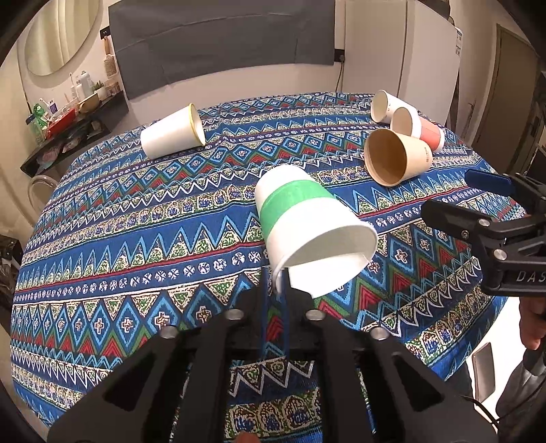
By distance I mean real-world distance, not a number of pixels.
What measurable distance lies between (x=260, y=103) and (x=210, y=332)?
483 millimetres

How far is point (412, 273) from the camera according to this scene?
157mm

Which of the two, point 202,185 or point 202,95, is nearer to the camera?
point 202,185

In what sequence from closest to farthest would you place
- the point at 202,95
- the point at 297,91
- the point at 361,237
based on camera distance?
the point at 361,237 → the point at 202,95 → the point at 297,91

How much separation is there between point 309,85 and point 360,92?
29.7cm

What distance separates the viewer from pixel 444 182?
24.1cm

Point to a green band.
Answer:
[293, 196]

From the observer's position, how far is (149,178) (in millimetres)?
262

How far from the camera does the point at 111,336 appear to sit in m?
0.123

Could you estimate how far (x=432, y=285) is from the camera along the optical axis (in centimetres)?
14.7

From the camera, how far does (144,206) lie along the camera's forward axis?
22.5 cm

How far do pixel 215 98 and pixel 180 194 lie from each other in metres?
0.959

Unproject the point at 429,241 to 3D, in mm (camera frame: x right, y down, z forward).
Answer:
(168, 20, 179)

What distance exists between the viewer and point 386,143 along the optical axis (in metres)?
0.227

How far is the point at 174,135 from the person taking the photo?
0.258 meters

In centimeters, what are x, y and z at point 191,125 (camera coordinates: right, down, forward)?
(-11.2, -13.3, 25.2)

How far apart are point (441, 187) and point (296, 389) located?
312 mm

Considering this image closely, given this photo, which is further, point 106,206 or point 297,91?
point 297,91
